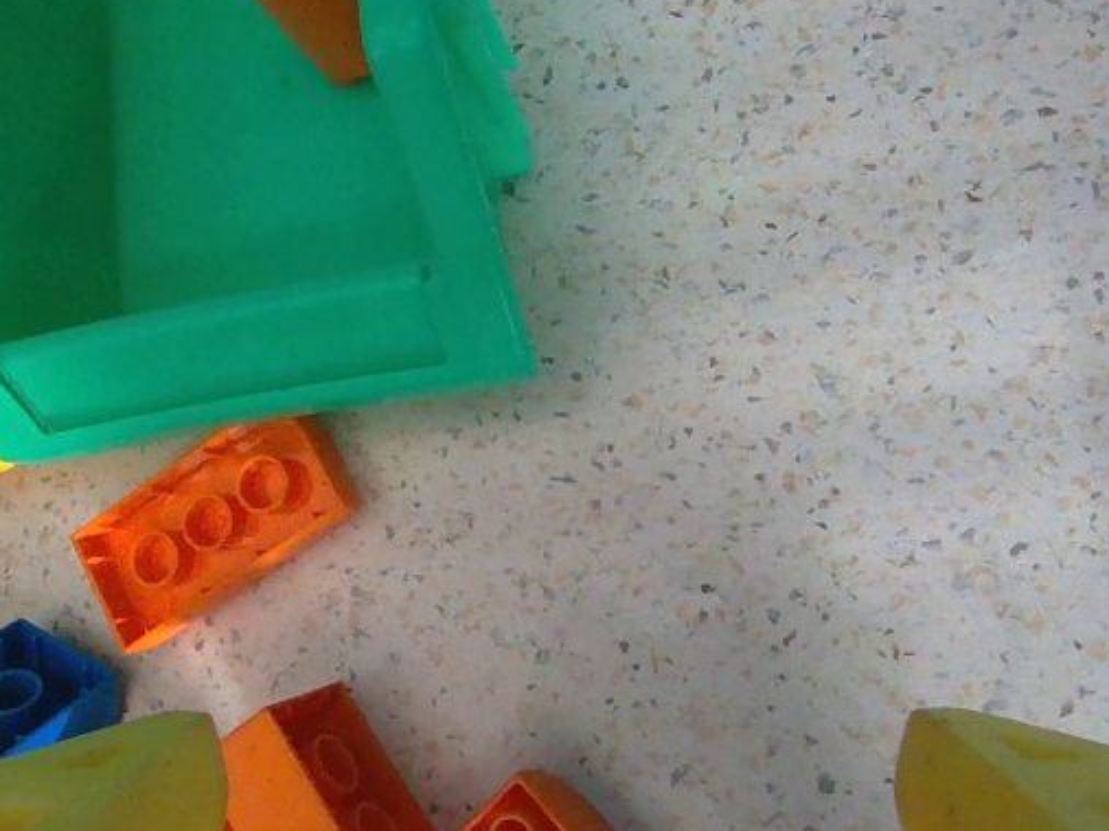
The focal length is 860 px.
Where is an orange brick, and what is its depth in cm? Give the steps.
Position in the image: (259, 492)
Edge pixels: (98, 598), (332, 443)
Apparent size = sqrt((332 - 98)^2 + (598 - 443)^2) = 281 px
Real size ≈ 6.6 cm
Depth = focal length * real size / apparent size = 860 * 6.6 / 281 = 20.2 cm
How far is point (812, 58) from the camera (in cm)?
18.5
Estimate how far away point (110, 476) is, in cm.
21.5
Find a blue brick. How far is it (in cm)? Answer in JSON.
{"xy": [20, 691], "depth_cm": 19.4}
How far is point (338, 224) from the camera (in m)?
0.204
